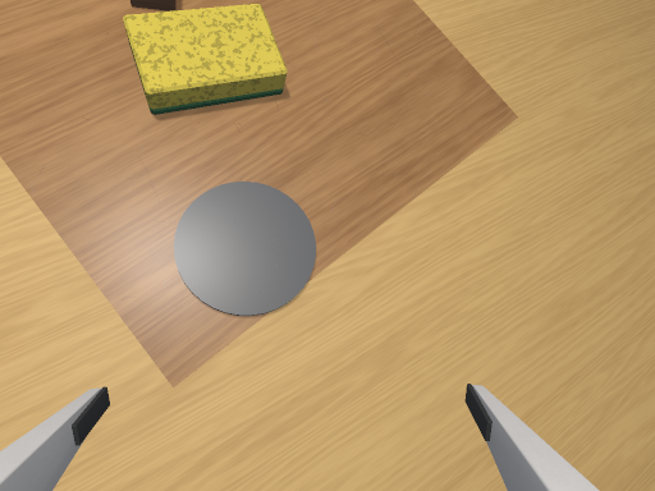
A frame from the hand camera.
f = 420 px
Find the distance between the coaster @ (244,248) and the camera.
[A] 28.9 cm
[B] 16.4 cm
[A]
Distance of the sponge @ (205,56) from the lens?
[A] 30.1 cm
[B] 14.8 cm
[A]
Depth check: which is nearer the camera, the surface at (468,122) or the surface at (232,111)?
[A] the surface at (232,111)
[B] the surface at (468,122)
[A]
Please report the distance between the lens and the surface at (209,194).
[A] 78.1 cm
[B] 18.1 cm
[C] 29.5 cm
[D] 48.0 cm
[C]
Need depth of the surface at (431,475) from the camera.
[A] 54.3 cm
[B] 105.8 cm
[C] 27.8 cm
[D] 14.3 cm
[C]
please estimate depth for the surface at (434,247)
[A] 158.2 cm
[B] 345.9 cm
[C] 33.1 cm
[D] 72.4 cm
[C]
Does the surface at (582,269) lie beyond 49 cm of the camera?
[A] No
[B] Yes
[A]
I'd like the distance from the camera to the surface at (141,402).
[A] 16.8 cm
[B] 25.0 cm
[B]
